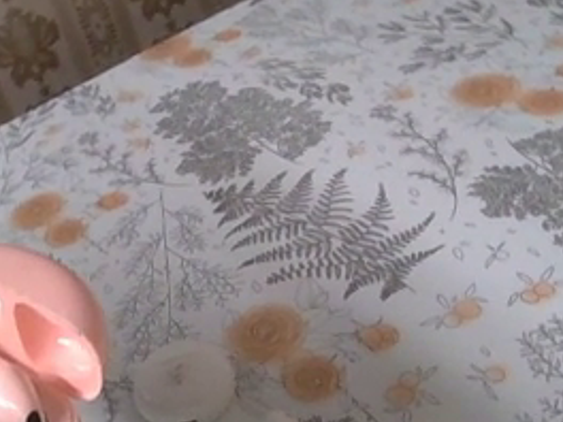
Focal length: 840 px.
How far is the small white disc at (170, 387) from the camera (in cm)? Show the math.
Real span ≈ 4.9 cm
Endpoints: (132, 393), (233, 378)
Apparent span = sqrt((233 - 132)^2 + (393 - 378)^2) = 102 px
Distance = focal length * real span / apparent span = 840 * 4.9 / 102 = 40.4 cm
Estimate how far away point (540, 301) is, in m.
0.395
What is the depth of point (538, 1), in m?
0.597
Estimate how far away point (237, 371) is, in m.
0.417
